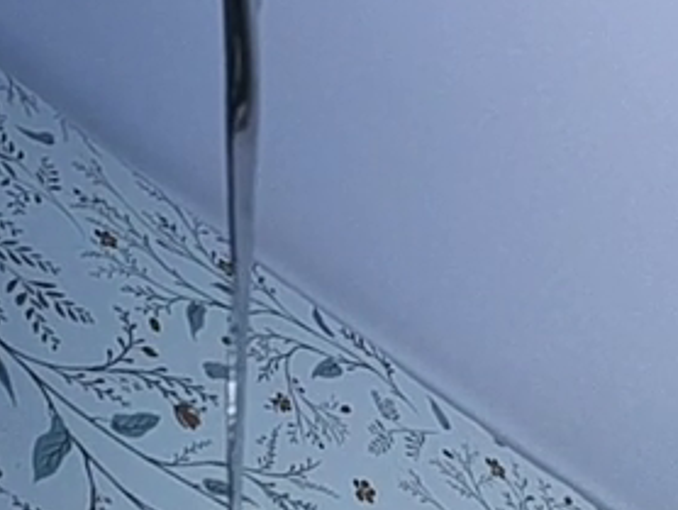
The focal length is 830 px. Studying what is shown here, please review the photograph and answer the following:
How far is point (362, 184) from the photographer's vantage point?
0.569 m

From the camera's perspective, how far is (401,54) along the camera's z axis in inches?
20.78

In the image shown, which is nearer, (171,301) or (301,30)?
(171,301)

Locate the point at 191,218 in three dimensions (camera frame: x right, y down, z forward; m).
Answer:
(-0.101, -0.025, 0.561)

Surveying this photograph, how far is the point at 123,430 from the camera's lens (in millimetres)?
385

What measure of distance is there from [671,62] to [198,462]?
380 mm

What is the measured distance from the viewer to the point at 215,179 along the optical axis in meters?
0.579

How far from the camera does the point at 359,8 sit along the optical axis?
0.517m

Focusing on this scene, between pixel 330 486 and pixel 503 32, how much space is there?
0.296 meters

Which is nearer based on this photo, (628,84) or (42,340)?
(42,340)

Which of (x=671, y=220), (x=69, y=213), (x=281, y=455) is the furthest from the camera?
(x=671, y=220)

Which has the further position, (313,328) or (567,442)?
(567,442)

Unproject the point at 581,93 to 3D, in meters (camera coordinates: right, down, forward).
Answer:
(0.161, -0.101, 0.526)

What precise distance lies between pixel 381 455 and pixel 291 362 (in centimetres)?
8.1

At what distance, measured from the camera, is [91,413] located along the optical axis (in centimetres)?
38.1

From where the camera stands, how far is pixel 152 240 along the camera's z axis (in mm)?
514

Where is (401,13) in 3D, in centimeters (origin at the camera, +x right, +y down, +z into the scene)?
(4.2, -15.3, 51.6)

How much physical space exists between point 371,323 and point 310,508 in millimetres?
206

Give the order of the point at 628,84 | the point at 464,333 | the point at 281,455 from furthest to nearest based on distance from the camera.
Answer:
1. the point at 464,333
2. the point at 628,84
3. the point at 281,455

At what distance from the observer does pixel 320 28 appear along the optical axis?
1.725 feet

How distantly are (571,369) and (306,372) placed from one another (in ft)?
0.722

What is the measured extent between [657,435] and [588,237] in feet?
0.626

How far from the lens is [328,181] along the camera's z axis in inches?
22.49
